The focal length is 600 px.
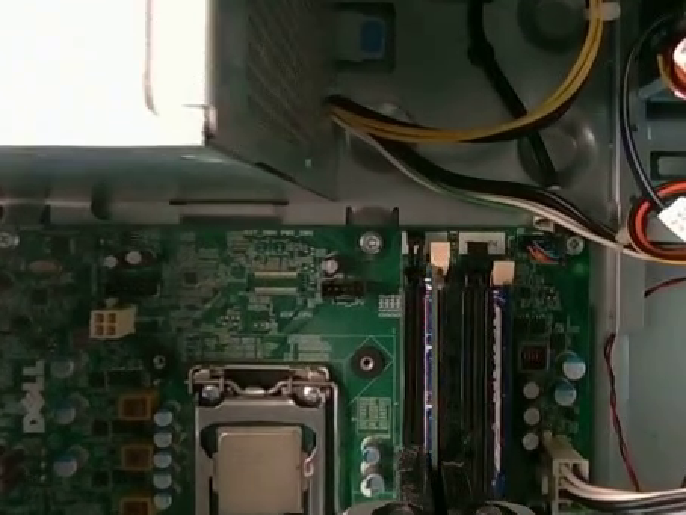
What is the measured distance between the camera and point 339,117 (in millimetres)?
201

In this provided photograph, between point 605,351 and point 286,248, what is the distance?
123mm

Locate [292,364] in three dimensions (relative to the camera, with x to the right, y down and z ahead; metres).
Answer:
(-0.018, 0.038, 0.218)

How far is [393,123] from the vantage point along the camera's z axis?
0.633 feet

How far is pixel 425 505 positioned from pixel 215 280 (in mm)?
131

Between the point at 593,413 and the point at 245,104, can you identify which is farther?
the point at 593,413

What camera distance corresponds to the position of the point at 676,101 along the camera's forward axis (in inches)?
8.11

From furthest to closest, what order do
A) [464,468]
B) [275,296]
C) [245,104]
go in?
[275,296], [464,468], [245,104]

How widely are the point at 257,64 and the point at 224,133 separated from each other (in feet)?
0.08

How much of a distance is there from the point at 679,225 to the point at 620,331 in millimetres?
77

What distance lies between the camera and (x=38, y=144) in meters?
0.08

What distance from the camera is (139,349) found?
0.22m

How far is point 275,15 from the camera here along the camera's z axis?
0.11 m

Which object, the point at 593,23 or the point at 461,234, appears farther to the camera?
the point at 461,234

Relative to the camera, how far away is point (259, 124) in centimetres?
10.0

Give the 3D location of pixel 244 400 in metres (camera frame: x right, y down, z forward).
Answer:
(-0.034, 0.050, 0.216)

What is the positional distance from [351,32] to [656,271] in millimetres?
146

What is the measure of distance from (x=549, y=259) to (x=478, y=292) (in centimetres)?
3.1

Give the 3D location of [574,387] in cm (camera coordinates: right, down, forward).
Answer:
(8.1, 4.6, 20.5)

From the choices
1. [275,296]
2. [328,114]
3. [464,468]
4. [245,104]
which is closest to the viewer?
[245,104]

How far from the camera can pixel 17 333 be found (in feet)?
0.75

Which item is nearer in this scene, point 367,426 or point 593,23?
point 593,23

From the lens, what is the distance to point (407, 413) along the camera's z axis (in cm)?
20.5
